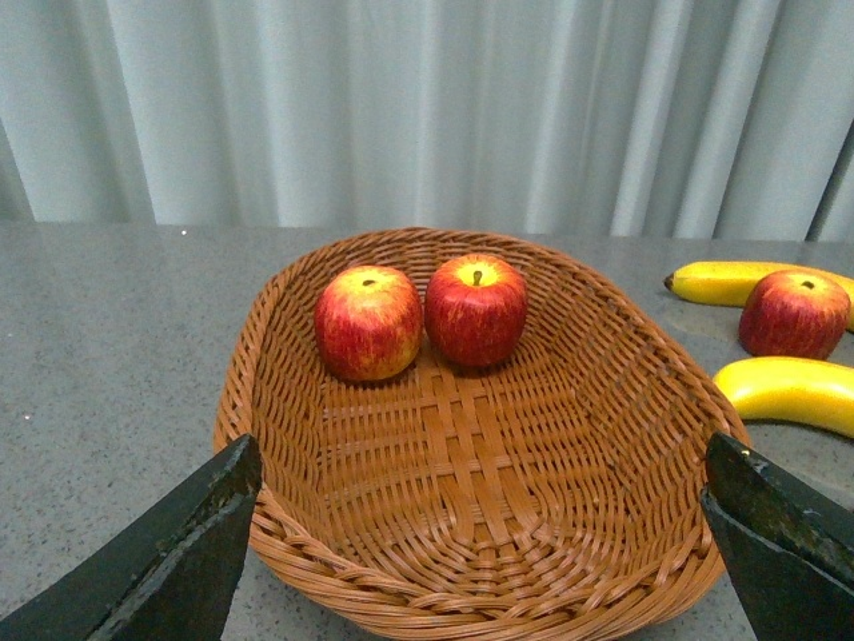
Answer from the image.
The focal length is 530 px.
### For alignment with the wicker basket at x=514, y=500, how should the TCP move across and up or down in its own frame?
0.035 m right and 0.136 m down.

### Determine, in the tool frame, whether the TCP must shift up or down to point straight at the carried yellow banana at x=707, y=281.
Down.

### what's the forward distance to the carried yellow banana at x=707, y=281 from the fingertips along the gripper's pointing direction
0.352 m.

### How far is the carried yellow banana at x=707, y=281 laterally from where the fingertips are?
0.242 m right.

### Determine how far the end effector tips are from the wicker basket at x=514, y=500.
0.178 m.

